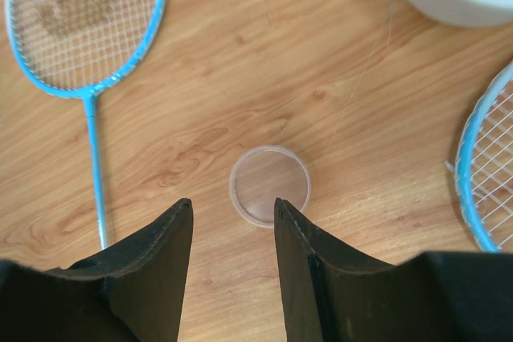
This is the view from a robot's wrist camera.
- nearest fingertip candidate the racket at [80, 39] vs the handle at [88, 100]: the handle
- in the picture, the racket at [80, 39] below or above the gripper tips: above
